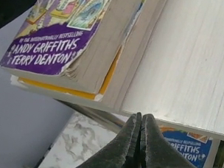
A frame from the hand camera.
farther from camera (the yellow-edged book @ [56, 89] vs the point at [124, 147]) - The yellow-edged book @ [56, 89]
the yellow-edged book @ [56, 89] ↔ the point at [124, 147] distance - 168 mm
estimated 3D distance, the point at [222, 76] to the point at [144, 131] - 100 mm
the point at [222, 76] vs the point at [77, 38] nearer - The point at [222, 76]
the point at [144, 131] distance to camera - 115 mm
